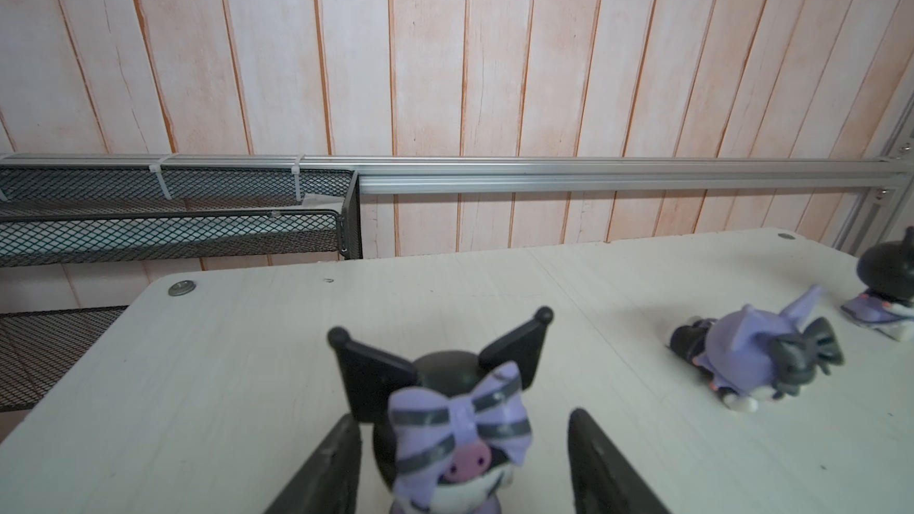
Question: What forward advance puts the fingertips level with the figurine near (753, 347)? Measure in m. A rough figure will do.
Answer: roughly 0.04 m

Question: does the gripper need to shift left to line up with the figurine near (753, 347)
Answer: no

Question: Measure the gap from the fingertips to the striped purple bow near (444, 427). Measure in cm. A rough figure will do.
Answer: roughly 3 cm

